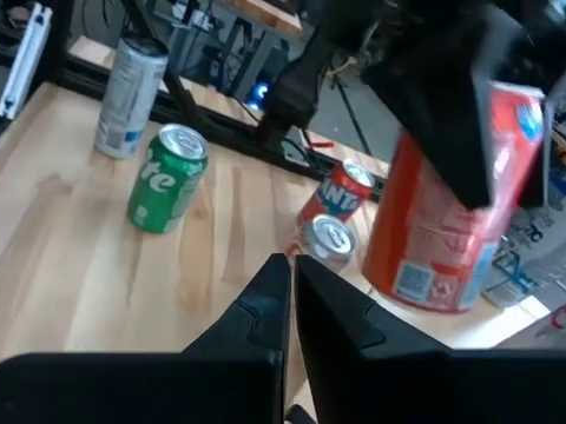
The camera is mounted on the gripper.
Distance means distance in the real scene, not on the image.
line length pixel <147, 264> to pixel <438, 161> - 13.2 in
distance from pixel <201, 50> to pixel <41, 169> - 86.9 in
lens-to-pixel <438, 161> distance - 7.0 in
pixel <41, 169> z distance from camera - 17.0 in
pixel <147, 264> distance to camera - 16.4 in
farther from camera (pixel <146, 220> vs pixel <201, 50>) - pixel <201, 50>
